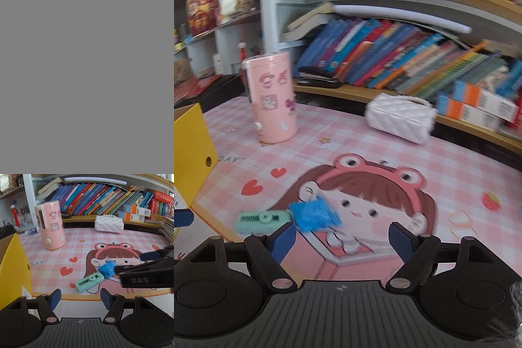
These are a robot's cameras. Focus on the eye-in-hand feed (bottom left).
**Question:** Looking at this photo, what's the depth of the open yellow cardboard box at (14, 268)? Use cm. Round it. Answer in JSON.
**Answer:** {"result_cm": 15}

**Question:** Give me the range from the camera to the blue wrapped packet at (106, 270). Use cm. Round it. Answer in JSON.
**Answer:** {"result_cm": 22}

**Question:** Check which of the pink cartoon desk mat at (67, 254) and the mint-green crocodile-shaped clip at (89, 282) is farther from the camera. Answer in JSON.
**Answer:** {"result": "pink cartoon desk mat"}

